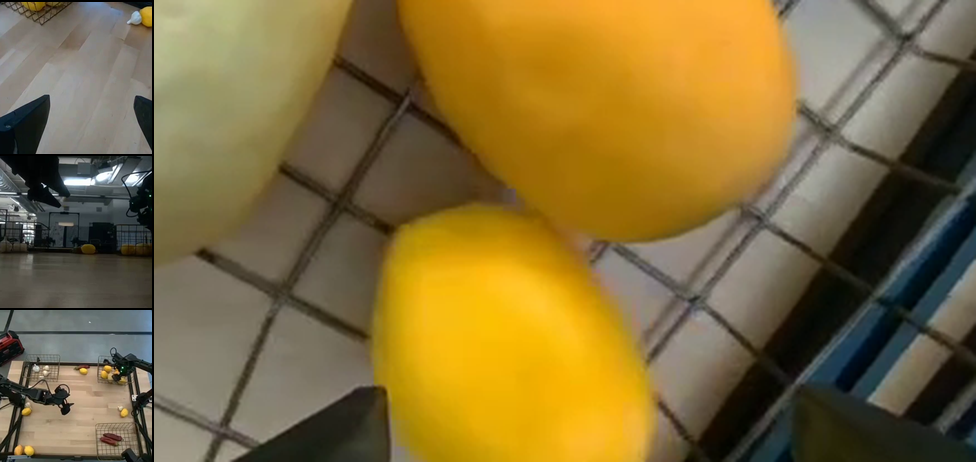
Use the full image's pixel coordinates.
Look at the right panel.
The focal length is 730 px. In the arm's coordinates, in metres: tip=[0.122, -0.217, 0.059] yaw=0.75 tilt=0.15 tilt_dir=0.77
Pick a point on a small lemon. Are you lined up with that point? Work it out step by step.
Small lemon: pixel (515, 363)
Spot straight below the gripper: (559, 372)
Offset right in the picture ≈ -0.008 m
Offset up in the picture ≈ 0.002 m
Picture right, in the arm's axes = (cos(yaw), sin(yaw)) = (cos(0.75), sin(0.75)) = (0.732, 0.682)
Picture up, in the arm's axes = (-sin(yaw), cos(yaw)) = (-0.682, 0.732)
Move = offset right * picture right + offset up * picture up = -0.008 * (0.732, 0.682) + 0.002 * (-0.682, 0.732) = (-0.007, -0.004) m
New position = tip + move = (0.122, -0.217) + (-0.007, -0.004) = (0.115, -0.221) m
Distance to move = sqrt((-0.007)^2 + (-0.004)^2) = 0.008 m
Lined up (within 0.02 m)? 0.008 < 0.02, so yes
